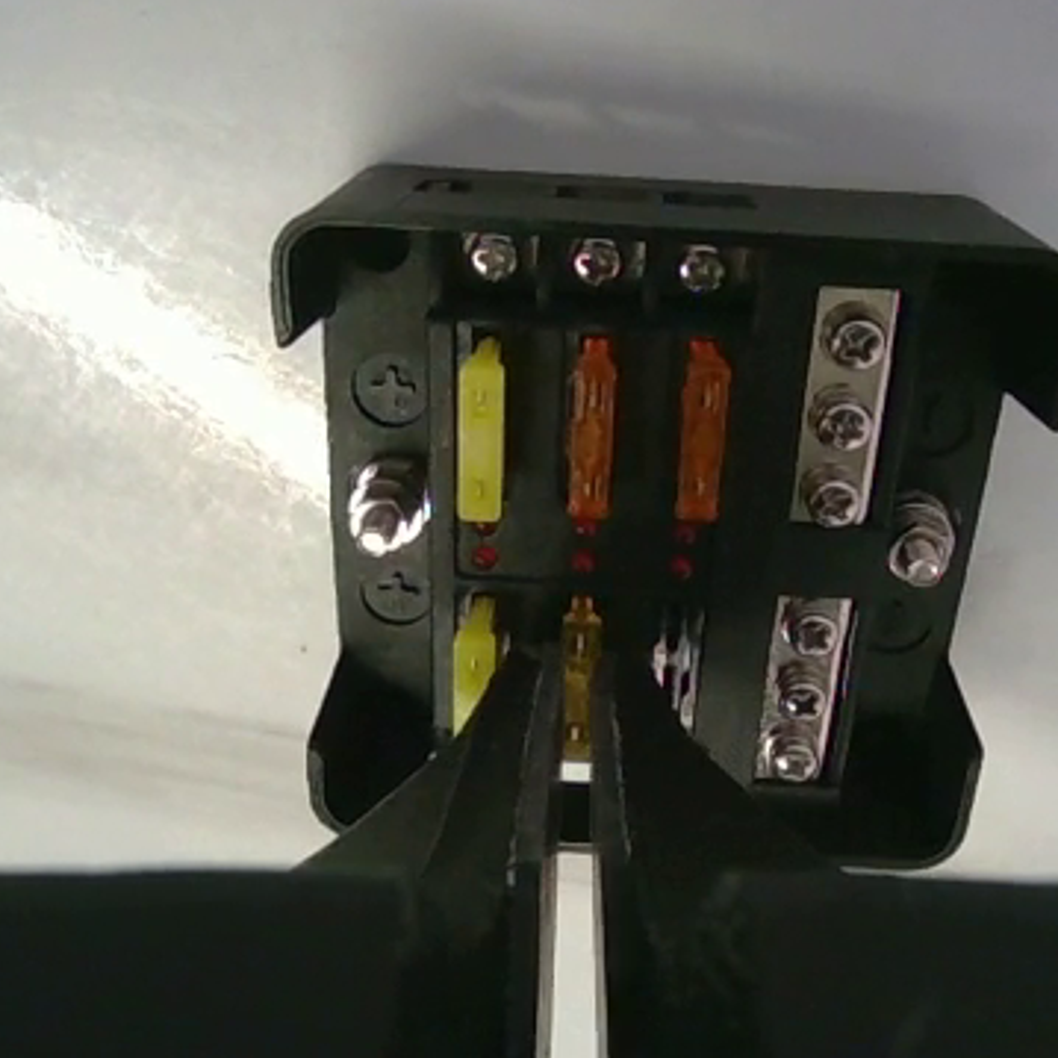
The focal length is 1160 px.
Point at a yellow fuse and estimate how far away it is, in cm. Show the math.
Position in the image: (481, 378)
Edges: (481, 340), (481, 523)
Size in the image = 523 − 340 = 183 px
Real size ≈ 2.2 cm
Depth = focal length × real size ÷ size in the image = 1160 × 2.2 ÷ 183 = 13.9 cm
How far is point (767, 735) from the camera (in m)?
0.159
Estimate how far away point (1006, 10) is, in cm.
13.9
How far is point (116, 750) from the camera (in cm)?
19.6
